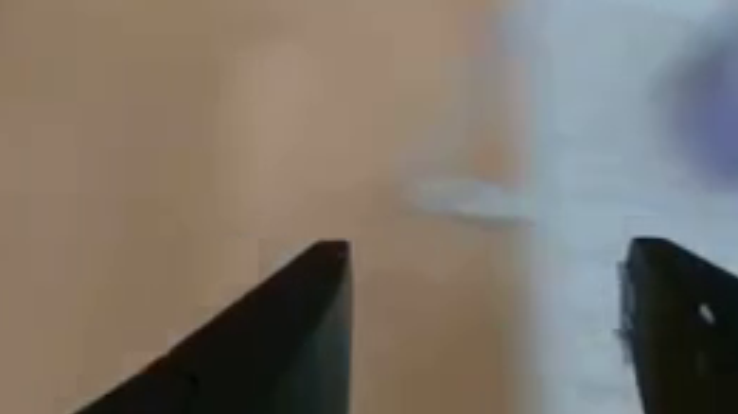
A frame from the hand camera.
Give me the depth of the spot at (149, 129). 355 millimetres
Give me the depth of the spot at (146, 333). 319 millimetres
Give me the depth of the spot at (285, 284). 93 millimetres
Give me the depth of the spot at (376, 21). 410 millimetres
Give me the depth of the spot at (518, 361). 349 millimetres
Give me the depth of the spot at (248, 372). 73 millimetres
